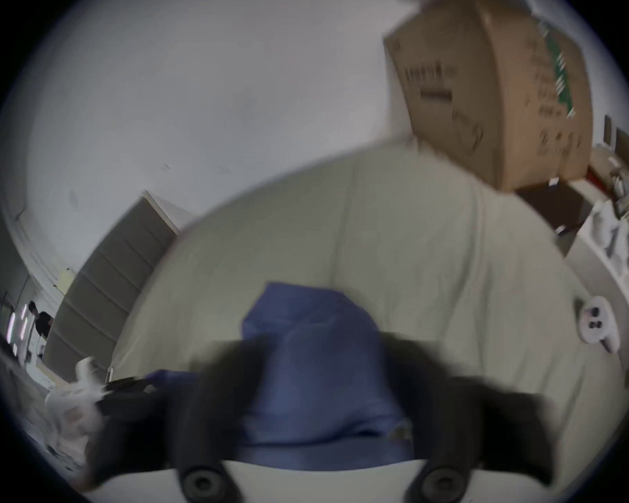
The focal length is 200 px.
Comparing how far the spot at pixel (245, 185) and the spot at pixel (305, 86) are from the camera, the farther is the spot at pixel (245, 185).
Between the spot at pixel (281, 265) and the spot at pixel (315, 172), the object deeper in the scene is the spot at pixel (315, 172).
The Euclidean distance from the spot at pixel (245, 185) to the spot at pixel (315, 172) measures 43.8 cm.
Measured from the camera, the farther of the spot at pixel (198, 261) and the spot at pixel (415, 198) is the spot at pixel (198, 261).
Measured from the camera, the spot at pixel (273, 194) is 75.0 cm away.
The 3D distance between the spot at pixel (281, 265) and the spot at pixel (198, 261) comes to 40.5 cm.
